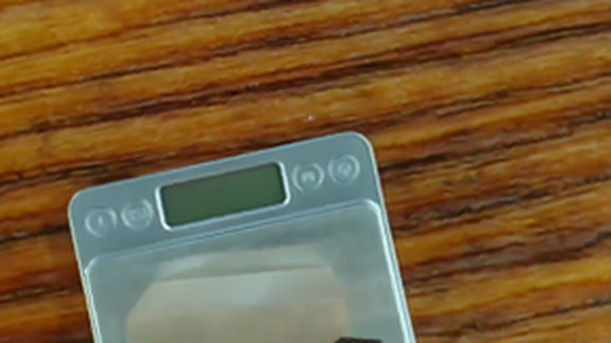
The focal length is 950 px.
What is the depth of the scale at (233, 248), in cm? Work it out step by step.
Physical size ≈ 10.3 cm
Opposite edges: (89, 305), (389, 240)
Size in pixels = √((389 − 89)² + (305 − 240)²) = 307 px
Depth = focal length × physical size ÷ size in pixels = 950 × 10.3 ÷ 307 = 31.9 cm
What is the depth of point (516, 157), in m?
0.33
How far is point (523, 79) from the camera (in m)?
0.33
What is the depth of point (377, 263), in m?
0.32
